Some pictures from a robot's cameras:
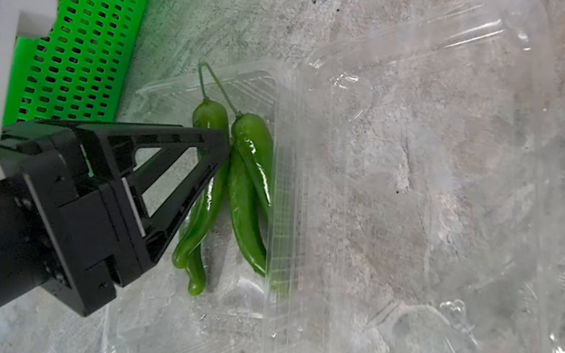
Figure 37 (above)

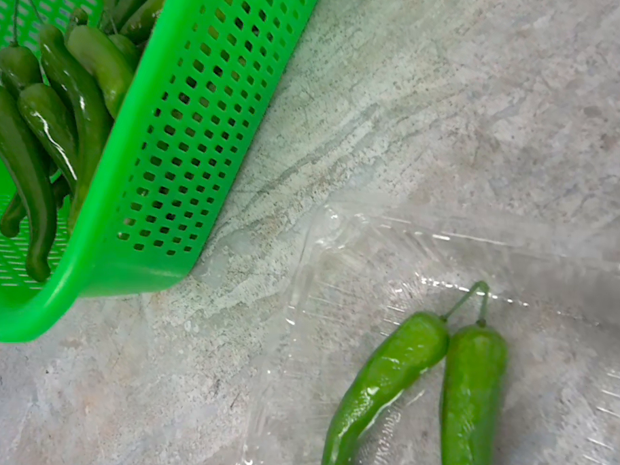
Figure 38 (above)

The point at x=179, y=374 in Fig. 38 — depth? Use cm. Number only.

26.7

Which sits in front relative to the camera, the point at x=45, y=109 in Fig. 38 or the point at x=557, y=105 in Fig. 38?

point at x=557, y=105 in Fig. 38

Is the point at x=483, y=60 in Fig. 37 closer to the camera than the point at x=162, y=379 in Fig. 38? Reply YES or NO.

YES

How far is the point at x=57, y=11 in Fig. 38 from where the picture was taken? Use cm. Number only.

36.2

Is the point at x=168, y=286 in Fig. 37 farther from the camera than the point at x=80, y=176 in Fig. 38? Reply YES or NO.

YES

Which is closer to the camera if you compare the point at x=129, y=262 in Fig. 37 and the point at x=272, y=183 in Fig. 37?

point at x=129, y=262 in Fig. 37

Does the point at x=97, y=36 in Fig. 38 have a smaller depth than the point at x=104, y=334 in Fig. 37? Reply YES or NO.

YES

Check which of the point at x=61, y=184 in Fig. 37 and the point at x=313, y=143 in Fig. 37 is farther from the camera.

point at x=313, y=143 in Fig. 37

